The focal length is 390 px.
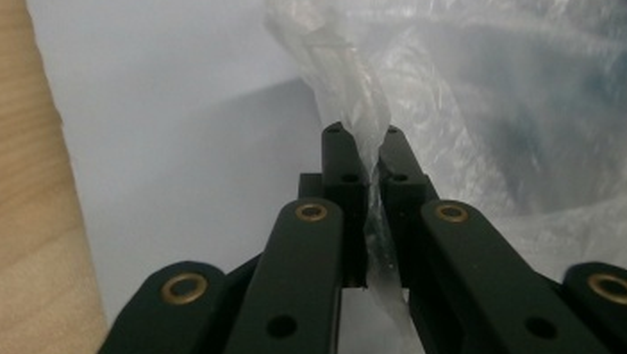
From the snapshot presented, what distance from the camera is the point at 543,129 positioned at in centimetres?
14.4

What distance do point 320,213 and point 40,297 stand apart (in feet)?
0.314

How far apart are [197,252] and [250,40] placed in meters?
0.082

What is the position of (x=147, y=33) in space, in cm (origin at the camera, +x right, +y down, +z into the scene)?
(-6.0, -5.3, 14.2)

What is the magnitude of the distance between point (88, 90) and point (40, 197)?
3.8cm

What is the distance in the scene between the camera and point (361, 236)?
0.088m

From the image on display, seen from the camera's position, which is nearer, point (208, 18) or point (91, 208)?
point (91, 208)

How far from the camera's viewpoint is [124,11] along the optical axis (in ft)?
0.470

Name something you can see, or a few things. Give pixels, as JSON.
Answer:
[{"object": "film", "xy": [374, 163]}]

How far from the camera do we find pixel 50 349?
0.115m

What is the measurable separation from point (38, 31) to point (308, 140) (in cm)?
10.1

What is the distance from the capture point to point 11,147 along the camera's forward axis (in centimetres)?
13.3

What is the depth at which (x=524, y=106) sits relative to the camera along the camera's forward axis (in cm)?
14.6

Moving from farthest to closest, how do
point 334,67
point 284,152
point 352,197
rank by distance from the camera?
point 284,152 > point 334,67 > point 352,197

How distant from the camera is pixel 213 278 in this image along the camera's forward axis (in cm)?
6.3

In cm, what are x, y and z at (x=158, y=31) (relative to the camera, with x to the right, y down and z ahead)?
(-5.7, -5.4, 14.3)

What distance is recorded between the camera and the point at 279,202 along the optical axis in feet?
0.423

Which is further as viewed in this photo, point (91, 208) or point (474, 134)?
point (474, 134)
